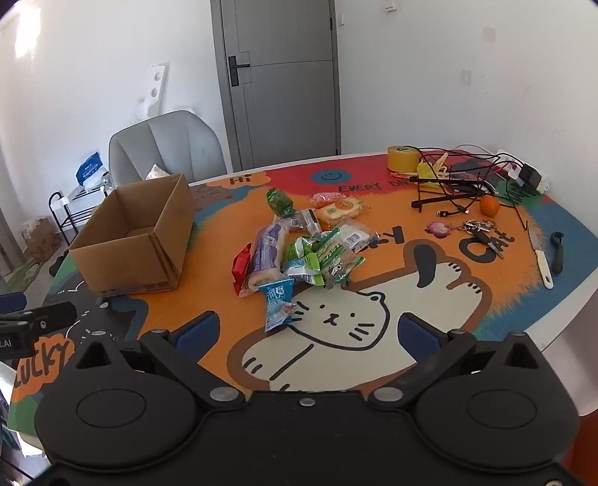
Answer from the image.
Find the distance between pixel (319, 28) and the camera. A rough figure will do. about 158 centimetres
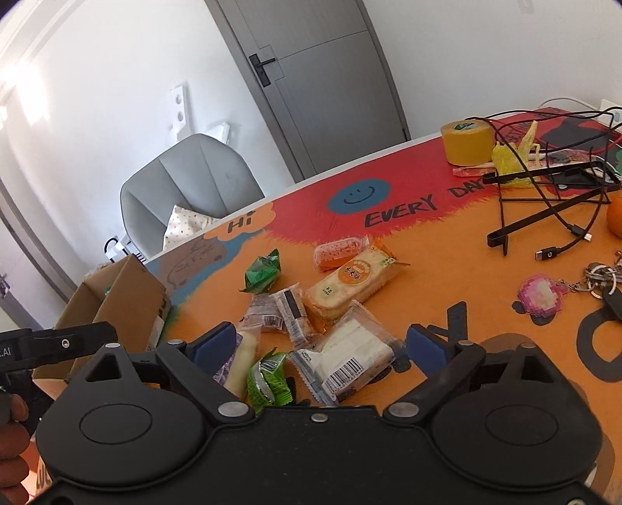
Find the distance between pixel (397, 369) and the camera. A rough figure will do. about 20 centimetres
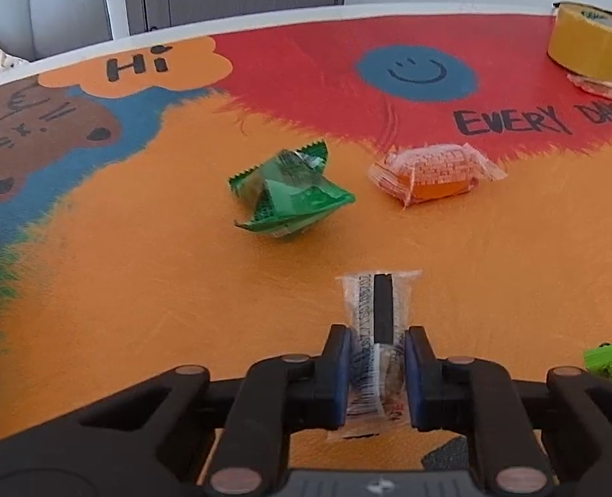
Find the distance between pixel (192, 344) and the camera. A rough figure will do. about 20 centimetres
